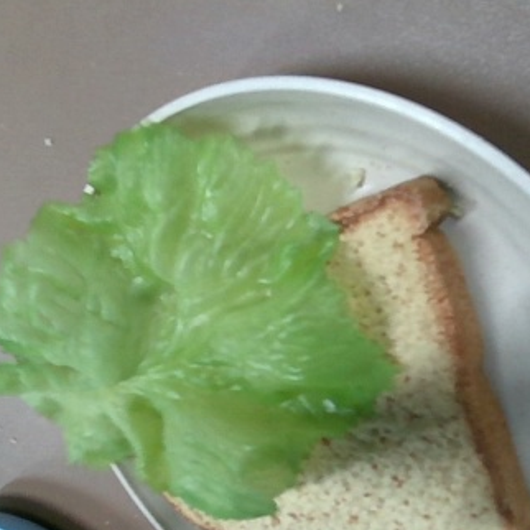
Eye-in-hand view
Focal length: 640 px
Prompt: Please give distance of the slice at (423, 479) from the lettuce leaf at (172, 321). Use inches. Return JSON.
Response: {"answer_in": 3.4}

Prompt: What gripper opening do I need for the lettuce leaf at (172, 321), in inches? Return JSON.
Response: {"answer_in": 4.0}

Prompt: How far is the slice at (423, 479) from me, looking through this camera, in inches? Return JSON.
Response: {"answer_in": 7.4}

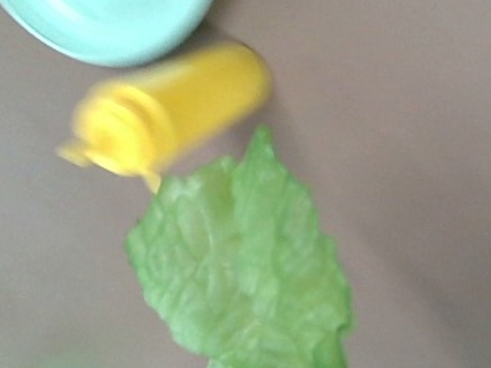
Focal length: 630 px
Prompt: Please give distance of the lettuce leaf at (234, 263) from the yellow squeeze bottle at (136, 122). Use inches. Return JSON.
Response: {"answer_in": 7.0}

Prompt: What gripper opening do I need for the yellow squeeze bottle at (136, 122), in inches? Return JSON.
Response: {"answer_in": 1.9}

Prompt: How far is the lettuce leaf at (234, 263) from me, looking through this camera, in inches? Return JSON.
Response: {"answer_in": 5.7}

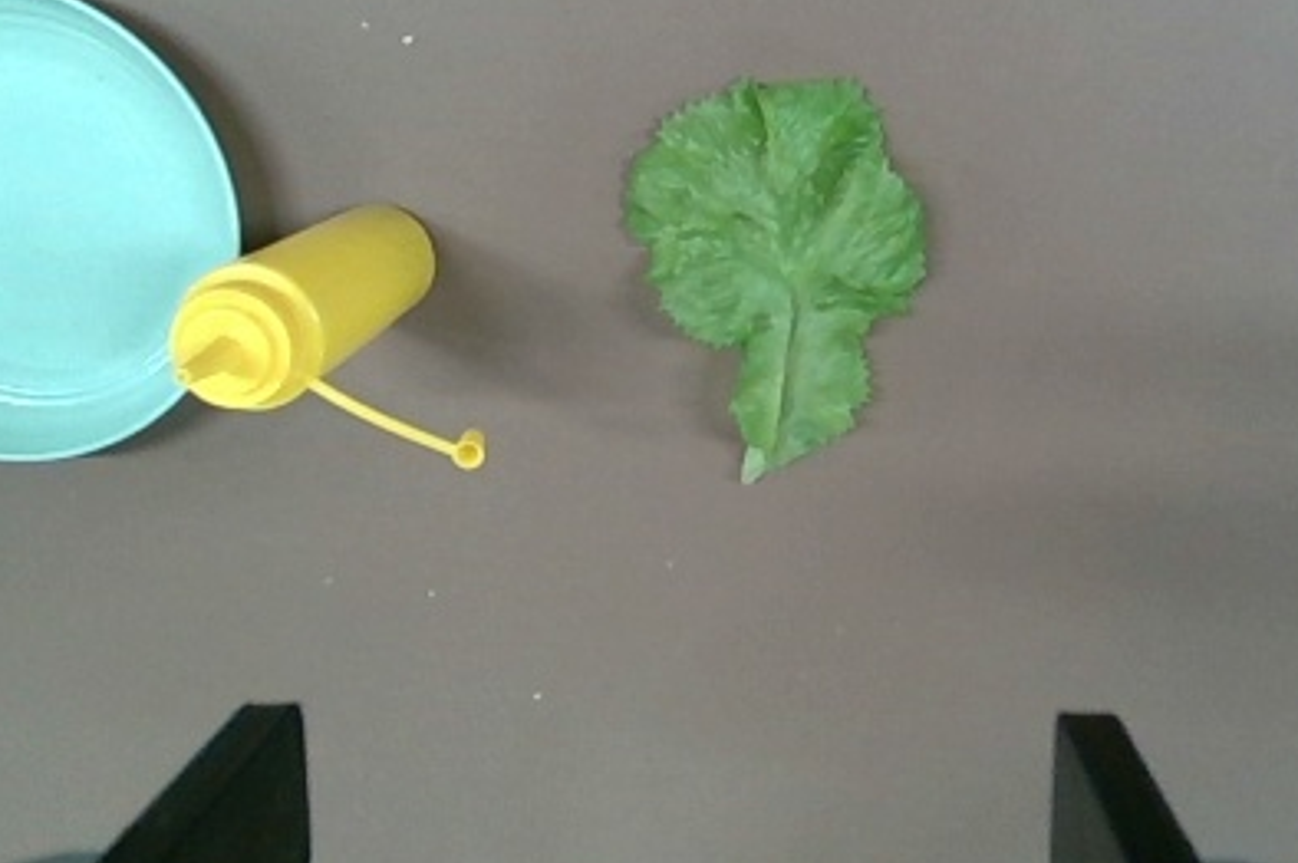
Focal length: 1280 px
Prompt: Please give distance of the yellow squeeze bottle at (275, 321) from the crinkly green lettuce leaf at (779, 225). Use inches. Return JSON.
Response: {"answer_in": 8.0}

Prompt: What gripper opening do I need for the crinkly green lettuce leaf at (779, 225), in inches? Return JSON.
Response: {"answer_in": 4.3}

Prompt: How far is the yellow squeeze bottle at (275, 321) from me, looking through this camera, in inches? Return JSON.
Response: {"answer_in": 15.3}

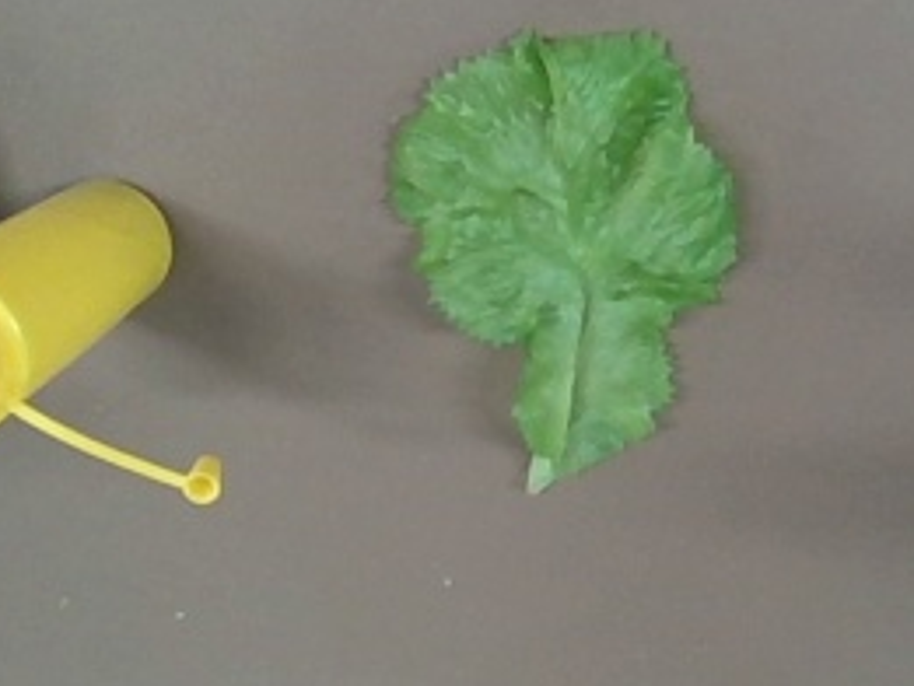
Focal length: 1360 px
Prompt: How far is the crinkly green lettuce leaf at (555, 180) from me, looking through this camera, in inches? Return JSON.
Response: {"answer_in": 18.6}

